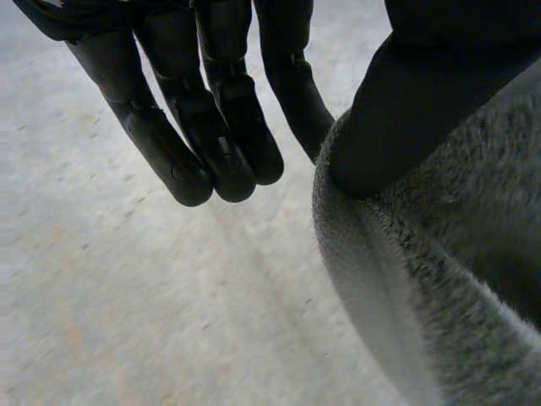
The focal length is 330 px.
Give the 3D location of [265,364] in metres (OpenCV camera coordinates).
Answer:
(-0.012, 0.298, 0.621)

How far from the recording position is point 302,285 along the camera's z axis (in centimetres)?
68.2

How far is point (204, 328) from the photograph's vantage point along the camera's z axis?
627 mm

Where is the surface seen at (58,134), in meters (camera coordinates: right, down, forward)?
(-0.468, -0.156, 0.725)

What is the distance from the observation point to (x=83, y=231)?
0.658 meters

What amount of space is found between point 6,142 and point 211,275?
20.81 inches

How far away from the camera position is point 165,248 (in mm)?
669

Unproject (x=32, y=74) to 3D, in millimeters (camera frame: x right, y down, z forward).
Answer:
(-559, -307, 770)

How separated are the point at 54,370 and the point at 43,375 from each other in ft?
0.057

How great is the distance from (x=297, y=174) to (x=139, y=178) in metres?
0.350

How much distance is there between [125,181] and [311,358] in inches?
20.65

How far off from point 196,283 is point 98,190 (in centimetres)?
28.6

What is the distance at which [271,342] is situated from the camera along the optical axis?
0.636m

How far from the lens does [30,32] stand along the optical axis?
80.6 cm

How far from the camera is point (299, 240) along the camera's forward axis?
0.713 m

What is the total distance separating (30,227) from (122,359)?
1.045 feet

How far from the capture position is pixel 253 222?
0.713 m

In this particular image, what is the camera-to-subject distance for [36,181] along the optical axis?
68.3 centimetres
